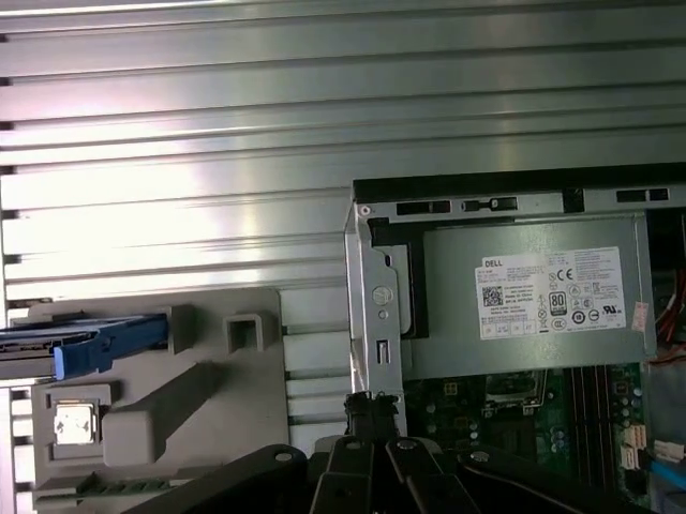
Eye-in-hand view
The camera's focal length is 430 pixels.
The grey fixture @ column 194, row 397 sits thirty-two centimetres from the camera.
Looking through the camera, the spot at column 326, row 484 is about nine centimetres away.
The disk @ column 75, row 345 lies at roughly twenty-one centimetres from the camera.
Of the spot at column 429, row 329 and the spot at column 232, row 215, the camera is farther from the spot at column 232, row 215.
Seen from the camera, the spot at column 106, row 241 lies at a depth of thirty-seven centimetres.
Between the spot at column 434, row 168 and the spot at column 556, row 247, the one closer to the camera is the spot at column 556, row 247.
